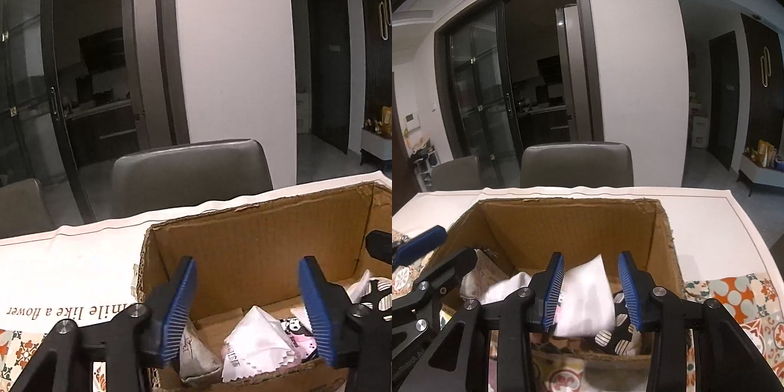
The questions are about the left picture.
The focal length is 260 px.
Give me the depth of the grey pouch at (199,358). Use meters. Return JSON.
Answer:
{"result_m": 0.151}
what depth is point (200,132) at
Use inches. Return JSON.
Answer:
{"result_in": 50.6}
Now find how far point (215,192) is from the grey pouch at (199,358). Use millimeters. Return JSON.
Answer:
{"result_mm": 433}
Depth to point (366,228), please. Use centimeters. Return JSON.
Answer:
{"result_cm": 23.8}
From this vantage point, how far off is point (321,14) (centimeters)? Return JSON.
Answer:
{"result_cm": 224.9}
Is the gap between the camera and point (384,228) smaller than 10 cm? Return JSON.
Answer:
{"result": false}
